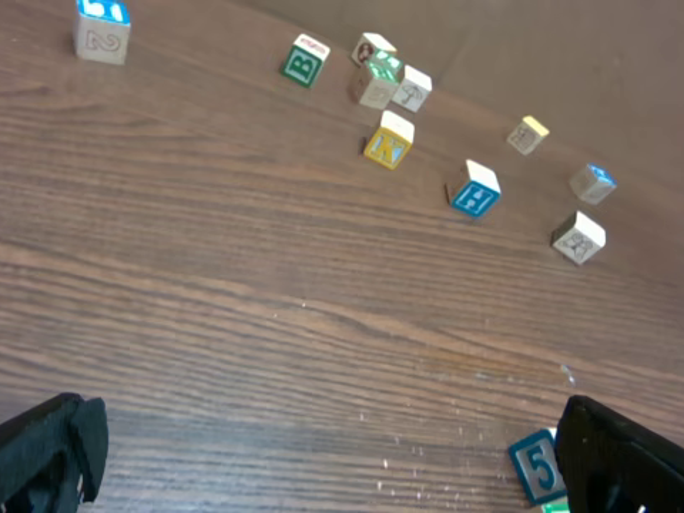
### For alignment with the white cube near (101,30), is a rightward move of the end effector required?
no

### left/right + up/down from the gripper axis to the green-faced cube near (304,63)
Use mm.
left 9 mm and up 47 mm

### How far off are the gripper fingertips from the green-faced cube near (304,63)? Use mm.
around 372 mm

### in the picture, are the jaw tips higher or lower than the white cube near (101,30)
lower

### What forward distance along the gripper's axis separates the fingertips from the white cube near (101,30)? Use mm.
around 264 mm

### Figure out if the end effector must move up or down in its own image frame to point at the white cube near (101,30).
up

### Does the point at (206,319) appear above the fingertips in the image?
yes

